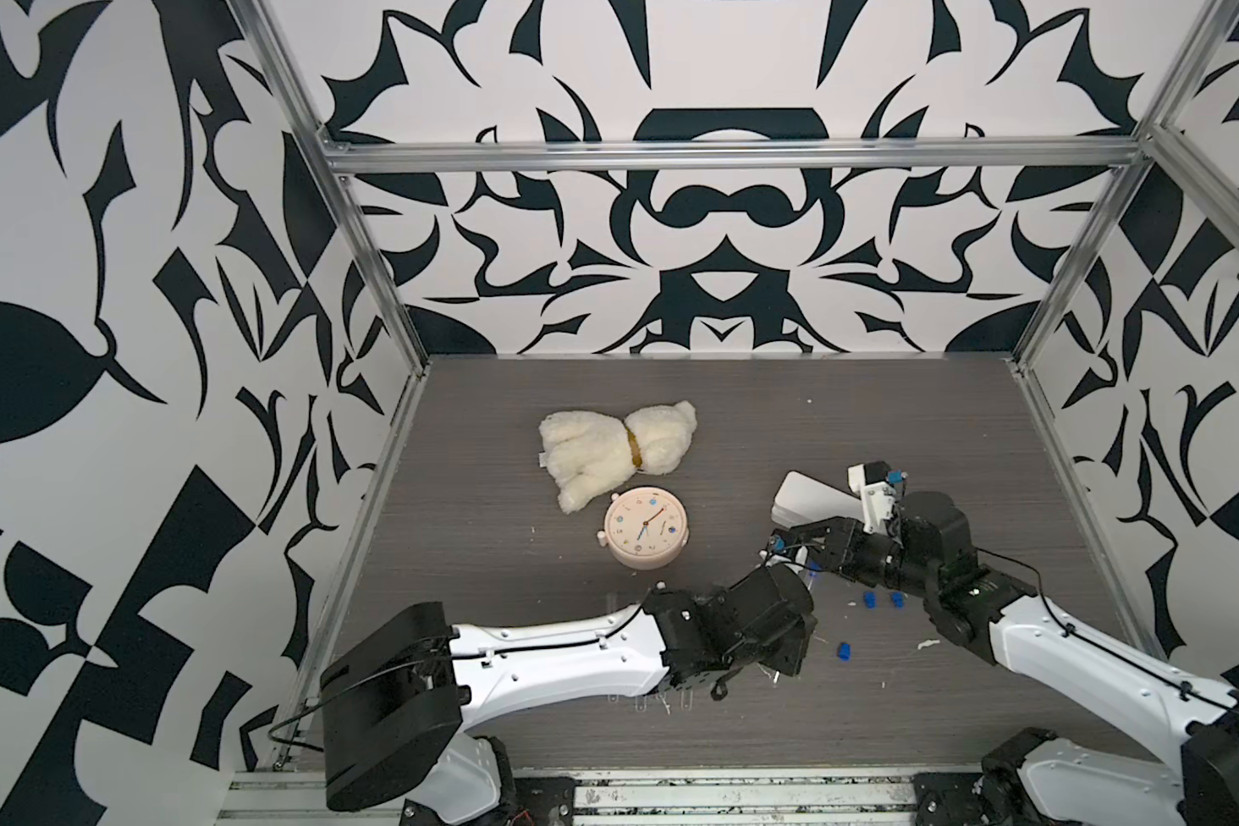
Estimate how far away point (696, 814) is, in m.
0.77
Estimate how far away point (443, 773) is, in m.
0.53
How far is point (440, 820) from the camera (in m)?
0.61
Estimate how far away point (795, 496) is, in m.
0.99
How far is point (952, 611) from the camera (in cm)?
63.5
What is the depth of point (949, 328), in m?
1.23
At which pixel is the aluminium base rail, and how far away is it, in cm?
(835, 817), 75.6 cm
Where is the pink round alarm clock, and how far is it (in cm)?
(646, 526), 96.7 cm
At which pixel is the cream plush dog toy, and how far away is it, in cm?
(586, 454), 96.4 cm
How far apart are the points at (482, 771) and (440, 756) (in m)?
0.20
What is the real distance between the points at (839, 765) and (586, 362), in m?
0.81
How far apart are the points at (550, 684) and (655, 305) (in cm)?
81.6
